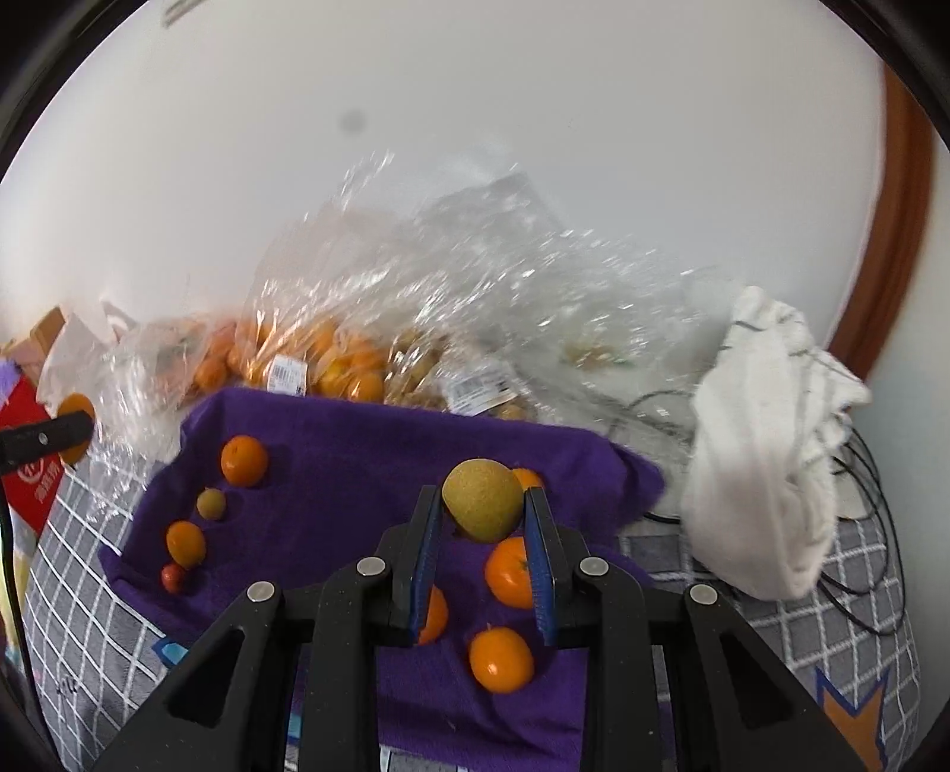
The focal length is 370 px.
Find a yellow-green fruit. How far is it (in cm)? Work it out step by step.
Position in the image: (483, 500)
Edges: (463, 461), (508, 535)
Span in pixels = √((508 - 463)² + (535 - 461)²) = 87 px
Real span ≈ 2.7 cm
Depth = focal length × real span / span in pixels = 370 × 2.7 / 87 = 11.5 cm
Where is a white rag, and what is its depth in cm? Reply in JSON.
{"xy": [766, 439], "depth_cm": 17.1}
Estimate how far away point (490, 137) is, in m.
0.250
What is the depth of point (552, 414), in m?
0.258
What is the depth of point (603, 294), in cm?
27.8
